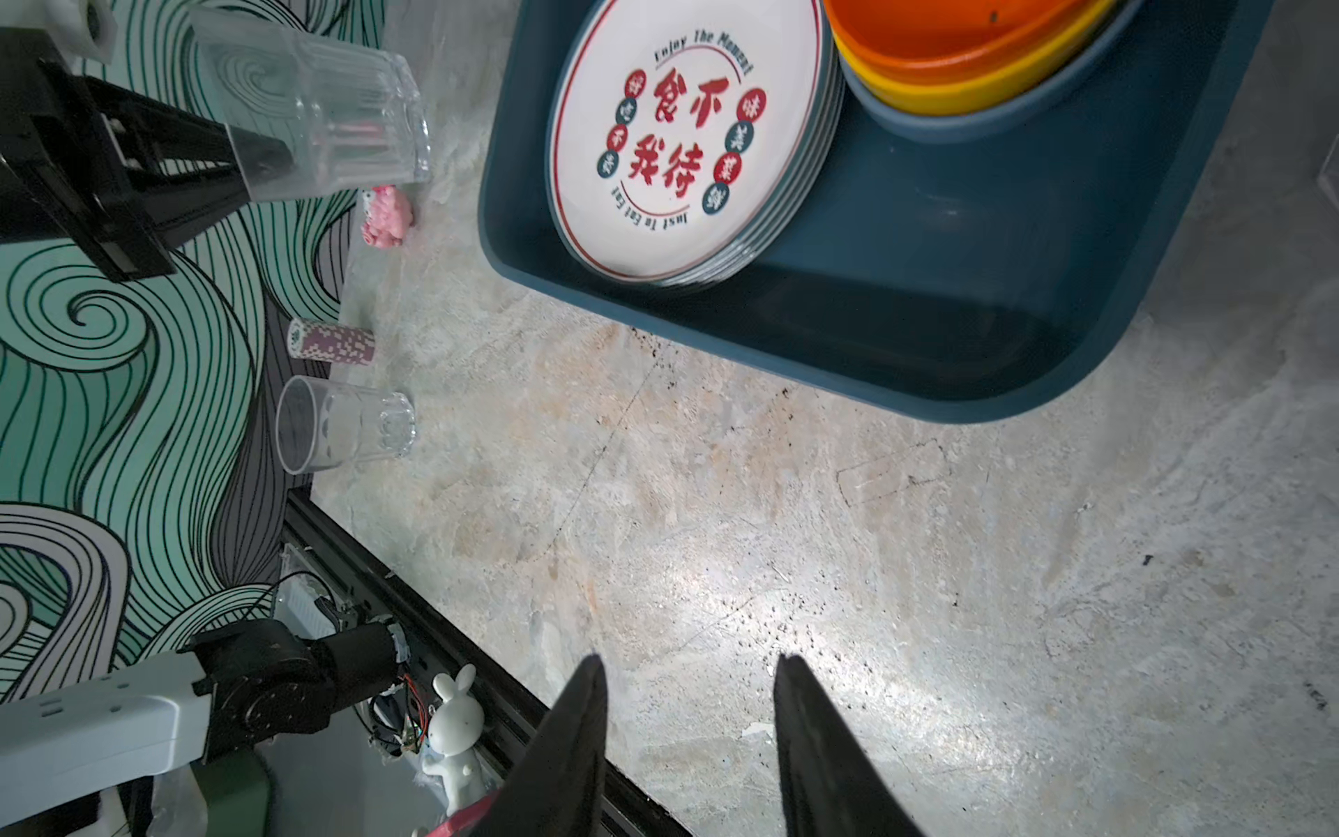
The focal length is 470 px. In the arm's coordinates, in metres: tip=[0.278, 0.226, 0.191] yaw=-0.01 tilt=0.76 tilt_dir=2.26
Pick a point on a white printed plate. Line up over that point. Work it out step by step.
White printed plate: at (690, 91)
Going straight down, the gripper lands at: (683, 680)
Gap right in the image ≈ -0.084 m
Gap up in the image ≈ 0.249 m
Image right, in the arm's axes = (cos(yaw), sin(yaw)) = (cos(-0.01), sin(-0.01)) = (1.000, -0.010)
Image up, in the arm's axes = (-sin(yaw), cos(yaw)) = (0.010, 1.000)
Move = gap right × image right + gap up × image up = -0.084 × (1.000, -0.010) + 0.249 × (0.010, 1.000) = (-0.082, 0.250) m
Target = tip + move = (0.278, 0.226) + (-0.082, 0.250) = (0.196, 0.476) m
Distance to move = √((-0.082)² + 0.250²) = 0.263 m
Lined up to begin with (within 0.02 m)? 0.263 ≥ 0.02, so no
